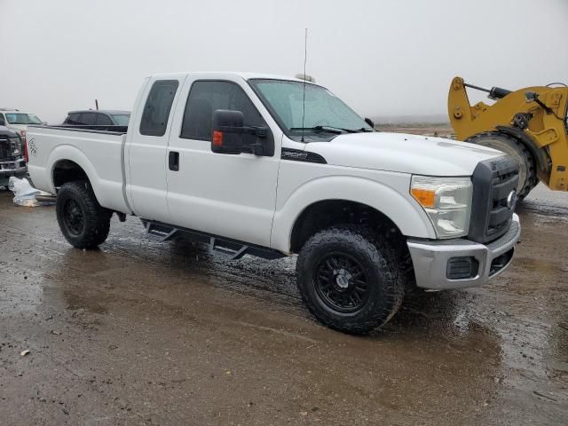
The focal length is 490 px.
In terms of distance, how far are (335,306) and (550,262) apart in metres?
3.53

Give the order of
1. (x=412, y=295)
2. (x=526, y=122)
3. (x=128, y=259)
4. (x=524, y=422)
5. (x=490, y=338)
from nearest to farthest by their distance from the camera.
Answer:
(x=524, y=422)
(x=490, y=338)
(x=412, y=295)
(x=128, y=259)
(x=526, y=122)

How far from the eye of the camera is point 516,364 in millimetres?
3416

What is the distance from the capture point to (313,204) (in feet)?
12.8

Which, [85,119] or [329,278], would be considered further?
[85,119]

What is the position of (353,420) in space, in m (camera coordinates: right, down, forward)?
(0.39, 1.17, 2.75)

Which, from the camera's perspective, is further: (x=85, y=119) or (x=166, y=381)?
(x=85, y=119)

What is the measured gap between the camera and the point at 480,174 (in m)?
3.40

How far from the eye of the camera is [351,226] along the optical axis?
12.5 ft

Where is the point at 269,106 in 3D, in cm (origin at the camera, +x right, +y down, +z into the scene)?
(-13, -92, 416)

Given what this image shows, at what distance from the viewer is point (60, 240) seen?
6.58 metres

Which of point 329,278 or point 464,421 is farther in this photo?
point 329,278

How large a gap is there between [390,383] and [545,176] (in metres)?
7.13

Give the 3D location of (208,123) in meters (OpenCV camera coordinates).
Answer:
(-0.71, -0.83, 4.53)

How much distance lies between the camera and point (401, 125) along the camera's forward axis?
5316cm

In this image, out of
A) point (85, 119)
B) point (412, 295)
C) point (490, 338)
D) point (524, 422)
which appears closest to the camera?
point (524, 422)

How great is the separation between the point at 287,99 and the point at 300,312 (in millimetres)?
1916

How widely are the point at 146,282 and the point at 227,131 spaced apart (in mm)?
2019

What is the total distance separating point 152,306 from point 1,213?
565 centimetres

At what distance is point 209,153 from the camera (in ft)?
14.5

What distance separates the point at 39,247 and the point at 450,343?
512 centimetres

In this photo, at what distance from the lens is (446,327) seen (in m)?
4.03

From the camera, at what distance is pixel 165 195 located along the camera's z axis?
190 inches
